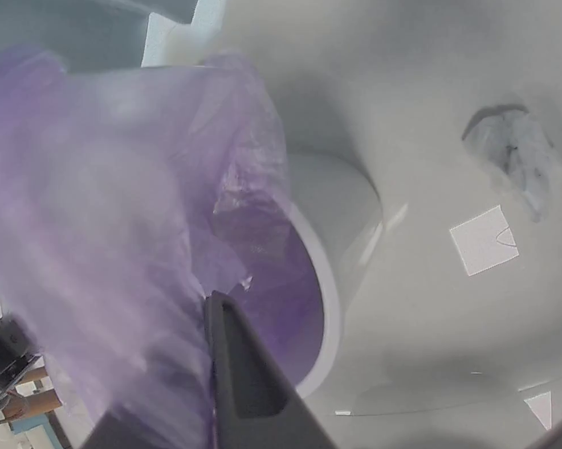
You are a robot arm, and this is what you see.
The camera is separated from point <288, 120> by 0.42 m.
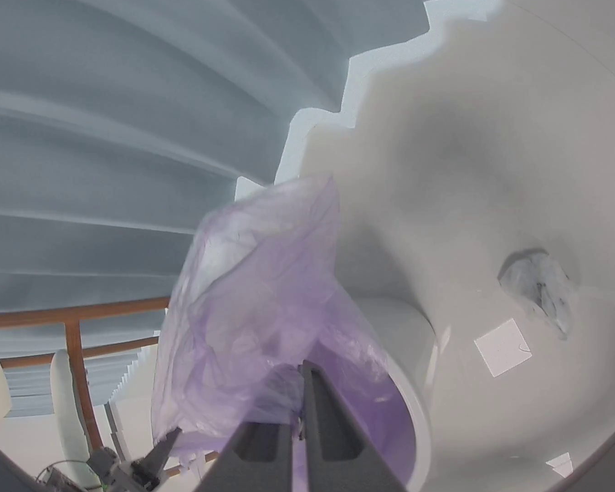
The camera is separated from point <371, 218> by 0.40 m.
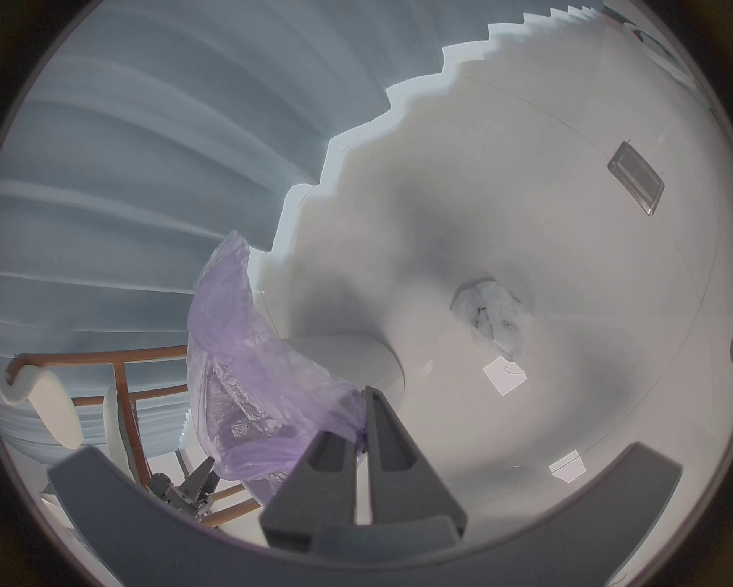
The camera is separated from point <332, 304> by 0.41 m.
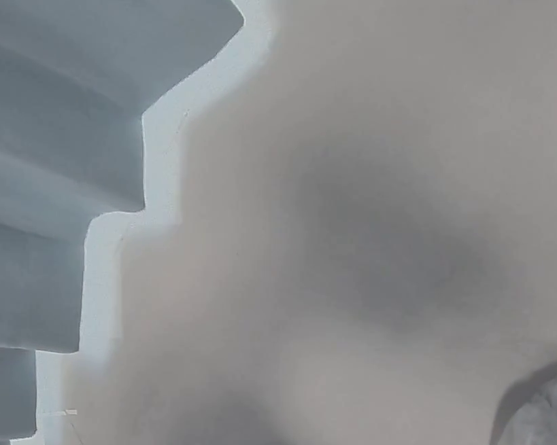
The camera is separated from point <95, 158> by 0.33 m.
